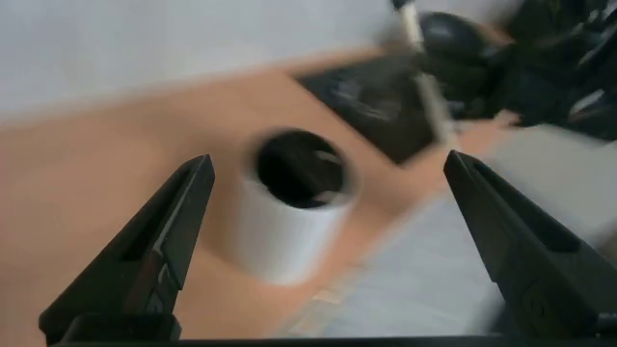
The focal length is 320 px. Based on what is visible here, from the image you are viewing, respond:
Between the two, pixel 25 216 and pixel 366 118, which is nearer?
pixel 25 216

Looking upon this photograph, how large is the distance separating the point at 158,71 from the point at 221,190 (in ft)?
1.225

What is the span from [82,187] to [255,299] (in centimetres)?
33.4

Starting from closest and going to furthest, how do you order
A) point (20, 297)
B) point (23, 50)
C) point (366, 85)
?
point (20, 297)
point (23, 50)
point (366, 85)

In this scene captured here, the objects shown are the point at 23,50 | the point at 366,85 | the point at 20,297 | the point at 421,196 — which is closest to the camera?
the point at 20,297

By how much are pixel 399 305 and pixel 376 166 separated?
92.9 centimetres

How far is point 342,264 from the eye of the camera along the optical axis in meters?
0.547

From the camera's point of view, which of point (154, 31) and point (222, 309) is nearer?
point (222, 309)

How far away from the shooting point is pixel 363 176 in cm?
71.2

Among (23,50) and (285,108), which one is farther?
(285,108)

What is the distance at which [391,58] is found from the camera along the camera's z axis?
3.905 ft

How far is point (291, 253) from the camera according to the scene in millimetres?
409

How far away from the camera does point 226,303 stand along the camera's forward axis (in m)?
0.446

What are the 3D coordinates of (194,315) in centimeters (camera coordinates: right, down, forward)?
(-15.3, 18.8, 42.3)

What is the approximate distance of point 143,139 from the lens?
606mm

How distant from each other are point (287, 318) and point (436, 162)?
593 millimetres

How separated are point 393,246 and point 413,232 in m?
0.170

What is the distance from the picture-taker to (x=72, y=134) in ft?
1.858

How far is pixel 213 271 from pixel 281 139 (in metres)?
0.227

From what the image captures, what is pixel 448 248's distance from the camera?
5.322 ft

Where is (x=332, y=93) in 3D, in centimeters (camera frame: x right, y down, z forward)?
(7.2, -24.0, 90.9)

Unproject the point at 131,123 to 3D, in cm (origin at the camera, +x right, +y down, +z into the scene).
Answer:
(-35.1, -10.6, 62.4)

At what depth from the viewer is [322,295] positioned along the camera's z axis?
494 millimetres
